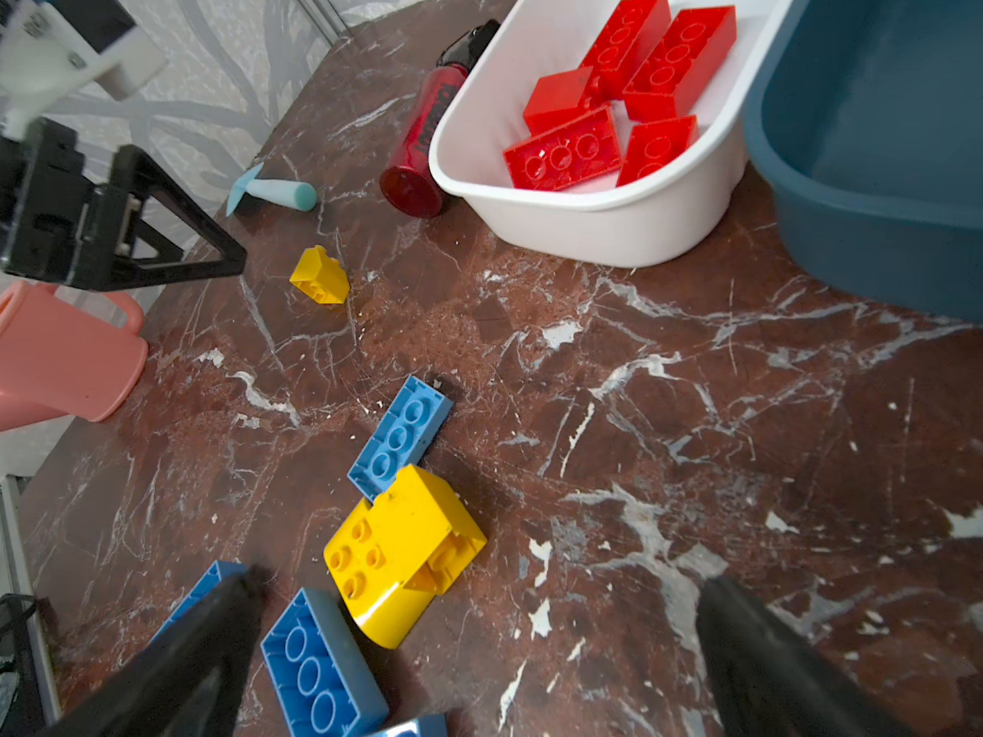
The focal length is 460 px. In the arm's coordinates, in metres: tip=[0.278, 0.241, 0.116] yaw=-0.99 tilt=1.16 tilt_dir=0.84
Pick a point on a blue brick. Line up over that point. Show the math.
Blue brick: at (401, 429)
Where the gripper would land: (612, 630)
Error right in the picture: about -0.097 m
Error up in the picture: about 0.095 m
Picture right, in the arm's axes = (cos(yaw), sin(yaw)) = (cos(-0.99), sin(-0.99)) = (0.549, -0.836)
Picture up, in the arm's axes = (-sin(yaw), cos(yaw)) = (0.836, 0.549)
Move = error right * picture right + error up * picture up = -0.097 * (0.549, -0.836) + 0.095 * (0.836, 0.549) = (0.026, 0.133) m
New position = tip + move = (0.278, 0.241) + (0.026, 0.133) = (0.304, 0.374) m
Length of the move = sqrt(0.026^2 + 0.133^2) = 0.136 m
Already lined up (within 0.02 m)? 0.136 >= 0.02, so no
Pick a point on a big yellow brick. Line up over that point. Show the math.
Big yellow brick: at (401, 543)
Where the gripper would land: (612, 630)
Error right in the picture: about -0.077 m
Error up in the picture: about 0.032 m
Picture right, in the arm's axes = (cos(yaw), sin(yaw)) = (cos(-0.99), sin(-0.99)) = (0.549, -0.836)
Picture up, in the arm's axes = (-sin(yaw), cos(yaw)) = (0.836, 0.549)
Move = error right * picture right + error up * picture up = -0.077 * (0.549, -0.836) + 0.032 * (0.836, 0.549) = (-0.016, 0.082) m
New position = tip + move = (0.278, 0.241) + (-0.016, 0.082) = (0.262, 0.323) m
Length of the move = sqrt((-0.016)^2 + 0.082^2) = 0.084 m
Already lined up (within 0.02 m)? 0.084 >= 0.02, so no
